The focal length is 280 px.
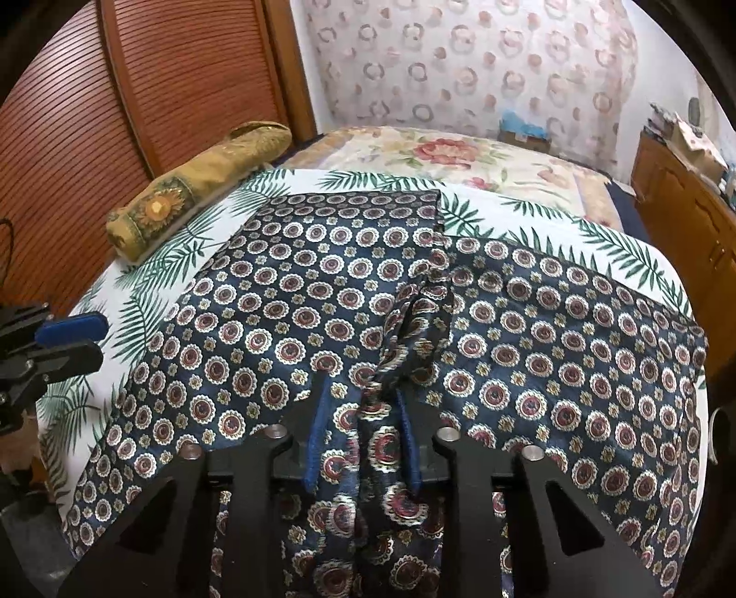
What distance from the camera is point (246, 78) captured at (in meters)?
0.800

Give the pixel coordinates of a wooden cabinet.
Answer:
[681, 212]

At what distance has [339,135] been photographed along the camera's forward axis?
1.145 metres

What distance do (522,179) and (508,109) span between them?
101.8cm

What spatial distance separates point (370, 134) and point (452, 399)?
1313mm

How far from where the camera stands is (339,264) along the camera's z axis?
17.7 cm

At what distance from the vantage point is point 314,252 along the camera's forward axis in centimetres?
18.8

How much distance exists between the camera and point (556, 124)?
1177mm

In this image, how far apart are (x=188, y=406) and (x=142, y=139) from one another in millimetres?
910

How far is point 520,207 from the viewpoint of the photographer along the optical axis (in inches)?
8.69

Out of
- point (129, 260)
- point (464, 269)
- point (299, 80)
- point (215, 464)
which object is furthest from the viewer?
point (299, 80)

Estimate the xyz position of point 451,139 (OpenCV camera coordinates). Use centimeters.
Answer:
(39.9, -73.0, 105.2)

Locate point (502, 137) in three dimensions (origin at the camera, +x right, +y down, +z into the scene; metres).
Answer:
(0.857, -1.006, 1.337)

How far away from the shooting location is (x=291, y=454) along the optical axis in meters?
0.069

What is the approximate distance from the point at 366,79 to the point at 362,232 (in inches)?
79.45

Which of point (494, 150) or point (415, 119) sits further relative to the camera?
point (415, 119)

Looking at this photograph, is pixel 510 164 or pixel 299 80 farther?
pixel 299 80

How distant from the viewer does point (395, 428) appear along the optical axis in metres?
0.104

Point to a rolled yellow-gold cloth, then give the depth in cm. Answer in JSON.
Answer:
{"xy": [184, 198], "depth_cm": 27.7}

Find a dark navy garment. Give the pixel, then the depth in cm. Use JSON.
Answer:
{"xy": [285, 295], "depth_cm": 16.4}
